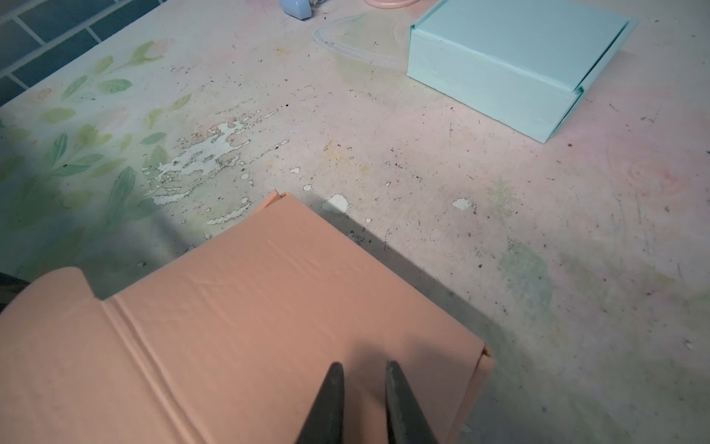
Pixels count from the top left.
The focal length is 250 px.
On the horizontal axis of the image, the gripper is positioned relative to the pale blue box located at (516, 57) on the left.
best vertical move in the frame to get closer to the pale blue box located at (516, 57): up
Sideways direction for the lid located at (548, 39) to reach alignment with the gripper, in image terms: left.
